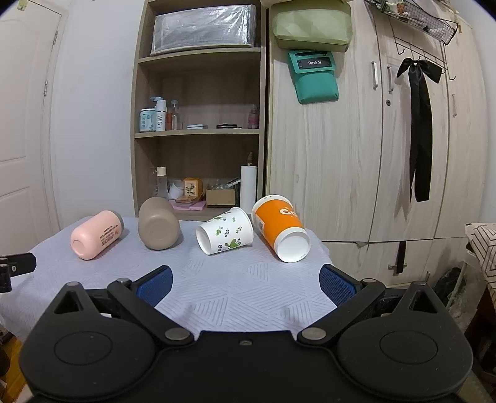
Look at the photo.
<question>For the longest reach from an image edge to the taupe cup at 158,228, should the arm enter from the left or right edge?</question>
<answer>right</answer>
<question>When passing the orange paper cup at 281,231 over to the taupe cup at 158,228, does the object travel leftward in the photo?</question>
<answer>yes</answer>
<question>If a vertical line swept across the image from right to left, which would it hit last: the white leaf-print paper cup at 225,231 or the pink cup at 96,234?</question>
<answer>the pink cup</answer>
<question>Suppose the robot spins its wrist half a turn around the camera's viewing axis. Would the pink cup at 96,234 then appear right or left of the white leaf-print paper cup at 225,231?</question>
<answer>right</answer>
